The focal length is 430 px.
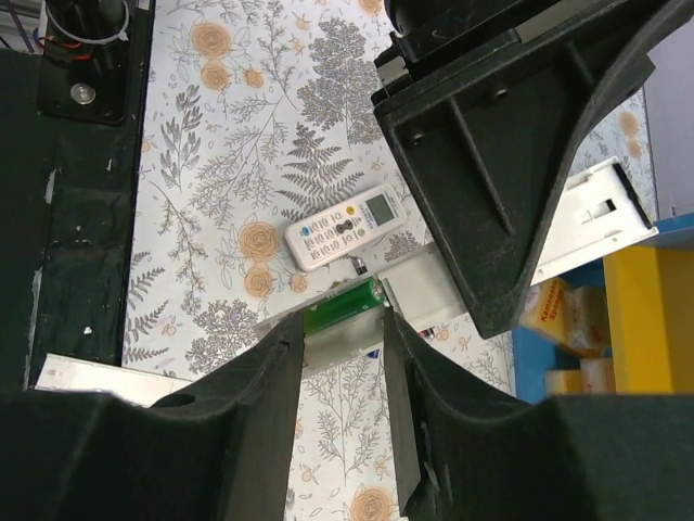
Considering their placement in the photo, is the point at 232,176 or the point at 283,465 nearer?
the point at 283,465

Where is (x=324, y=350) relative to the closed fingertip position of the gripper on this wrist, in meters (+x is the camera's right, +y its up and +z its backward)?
(-0.007, -0.014, -0.018)

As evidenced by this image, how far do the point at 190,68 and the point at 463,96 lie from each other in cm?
37.8

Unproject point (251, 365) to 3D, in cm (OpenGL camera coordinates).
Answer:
(-2.1, -2.2, -9.4)

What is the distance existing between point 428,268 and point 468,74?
66mm

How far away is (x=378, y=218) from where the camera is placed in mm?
446

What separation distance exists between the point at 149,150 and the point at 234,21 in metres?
0.173

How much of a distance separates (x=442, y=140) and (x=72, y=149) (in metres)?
0.370

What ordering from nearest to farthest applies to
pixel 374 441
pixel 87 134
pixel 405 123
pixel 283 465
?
1. pixel 283 465
2. pixel 405 123
3. pixel 87 134
4. pixel 374 441

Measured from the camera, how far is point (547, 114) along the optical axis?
0.137 metres

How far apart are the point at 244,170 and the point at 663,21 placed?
0.365m

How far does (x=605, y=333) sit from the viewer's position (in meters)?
0.468

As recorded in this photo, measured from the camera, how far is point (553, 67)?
5.35 inches

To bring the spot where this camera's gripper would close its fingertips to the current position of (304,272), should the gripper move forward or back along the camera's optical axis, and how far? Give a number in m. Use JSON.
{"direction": "forward", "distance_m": 0.284}

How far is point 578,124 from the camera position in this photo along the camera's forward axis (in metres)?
0.128

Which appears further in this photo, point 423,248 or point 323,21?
point 323,21

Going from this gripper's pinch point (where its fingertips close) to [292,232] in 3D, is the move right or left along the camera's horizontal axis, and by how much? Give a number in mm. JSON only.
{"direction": "left", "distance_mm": 52}

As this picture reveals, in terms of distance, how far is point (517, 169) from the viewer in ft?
0.459

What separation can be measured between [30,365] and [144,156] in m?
0.203

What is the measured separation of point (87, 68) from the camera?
387 mm

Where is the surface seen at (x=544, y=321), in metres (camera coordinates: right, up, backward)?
(0.223, -0.064, -0.479)

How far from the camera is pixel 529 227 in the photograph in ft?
0.457

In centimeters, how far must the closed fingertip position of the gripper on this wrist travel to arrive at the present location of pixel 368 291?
1.7

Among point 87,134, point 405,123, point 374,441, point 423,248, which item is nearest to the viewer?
point 405,123

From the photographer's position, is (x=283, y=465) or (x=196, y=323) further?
(x=196, y=323)

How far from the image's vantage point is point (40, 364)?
1.135 feet

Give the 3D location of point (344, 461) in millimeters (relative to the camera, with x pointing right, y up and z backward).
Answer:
(-3, -194, -419)
